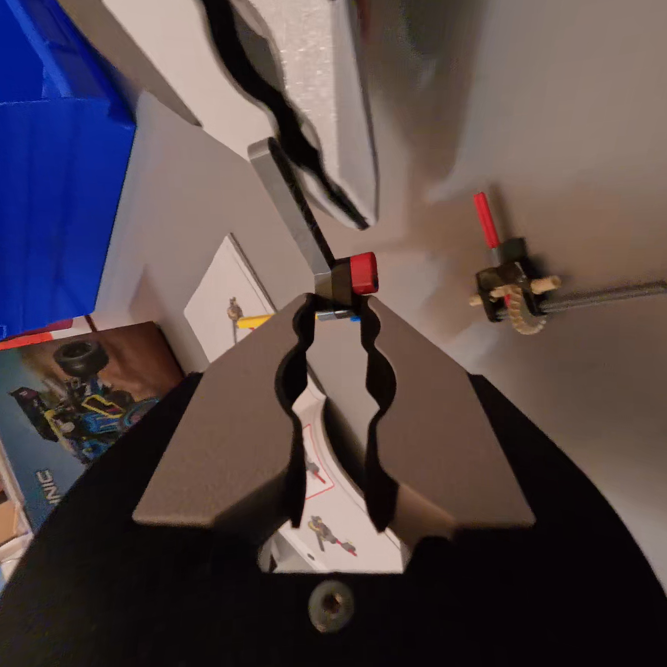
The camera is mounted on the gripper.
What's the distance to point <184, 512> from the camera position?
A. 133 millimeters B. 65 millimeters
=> B. 65 millimeters
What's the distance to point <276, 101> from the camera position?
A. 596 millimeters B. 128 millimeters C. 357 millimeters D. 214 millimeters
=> B. 128 millimeters
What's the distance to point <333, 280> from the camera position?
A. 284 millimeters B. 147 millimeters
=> B. 147 millimeters
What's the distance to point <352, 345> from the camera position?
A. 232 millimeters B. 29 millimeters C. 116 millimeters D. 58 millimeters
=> A. 232 millimeters
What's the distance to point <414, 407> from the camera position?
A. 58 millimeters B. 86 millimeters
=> B. 86 millimeters
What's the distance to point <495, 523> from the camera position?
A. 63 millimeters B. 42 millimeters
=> A. 63 millimeters
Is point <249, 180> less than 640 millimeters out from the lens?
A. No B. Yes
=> B. Yes
